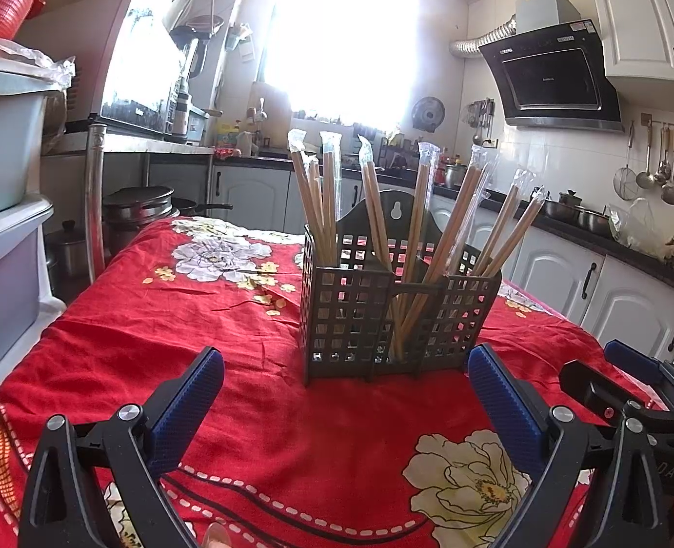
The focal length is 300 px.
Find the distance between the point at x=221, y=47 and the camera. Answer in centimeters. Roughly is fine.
135 cm
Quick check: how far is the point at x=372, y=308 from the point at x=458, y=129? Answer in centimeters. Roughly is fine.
251 cm
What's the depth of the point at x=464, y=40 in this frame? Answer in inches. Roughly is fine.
69 in
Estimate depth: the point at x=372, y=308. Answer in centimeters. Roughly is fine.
24 cm
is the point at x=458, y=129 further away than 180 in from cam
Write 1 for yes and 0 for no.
0
